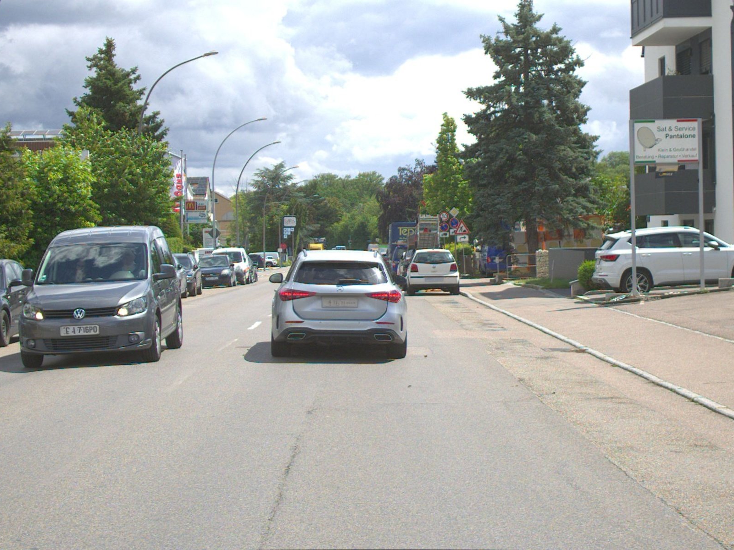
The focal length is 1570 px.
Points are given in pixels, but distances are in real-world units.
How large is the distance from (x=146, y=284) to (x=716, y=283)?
61.5 feet

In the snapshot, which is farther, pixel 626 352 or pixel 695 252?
pixel 695 252

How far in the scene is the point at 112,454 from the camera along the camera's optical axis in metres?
11.2

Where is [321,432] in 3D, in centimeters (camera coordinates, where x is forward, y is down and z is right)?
(1290, 129, -37)

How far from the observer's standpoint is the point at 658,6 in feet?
163

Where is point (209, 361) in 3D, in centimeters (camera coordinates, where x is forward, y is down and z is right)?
(1986, 109, -198)

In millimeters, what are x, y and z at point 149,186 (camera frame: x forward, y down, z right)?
(65075, -3632, -9004)

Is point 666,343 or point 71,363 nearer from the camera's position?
point 71,363

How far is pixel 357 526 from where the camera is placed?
28.4 ft

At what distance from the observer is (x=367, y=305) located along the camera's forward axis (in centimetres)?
1985

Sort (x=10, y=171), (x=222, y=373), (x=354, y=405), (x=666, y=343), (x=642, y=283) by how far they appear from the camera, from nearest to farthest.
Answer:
(x=354, y=405)
(x=222, y=373)
(x=666, y=343)
(x=642, y=283)
(x=10, y=171)

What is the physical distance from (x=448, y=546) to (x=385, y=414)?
20.0 feet

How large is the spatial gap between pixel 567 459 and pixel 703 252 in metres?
26.7

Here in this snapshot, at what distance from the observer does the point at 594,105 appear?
6357 centimetres

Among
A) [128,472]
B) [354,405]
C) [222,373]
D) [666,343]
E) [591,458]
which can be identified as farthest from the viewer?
[666,343]

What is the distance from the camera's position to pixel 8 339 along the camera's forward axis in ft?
80.5

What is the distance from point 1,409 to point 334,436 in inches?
152

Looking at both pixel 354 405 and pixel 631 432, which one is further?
pixel 354 405

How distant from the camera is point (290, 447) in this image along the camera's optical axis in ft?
38.8

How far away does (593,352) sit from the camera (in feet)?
74.5

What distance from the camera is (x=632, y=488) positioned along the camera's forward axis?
9.88 metres

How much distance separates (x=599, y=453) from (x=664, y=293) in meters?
25.3

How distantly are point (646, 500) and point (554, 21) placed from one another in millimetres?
58233
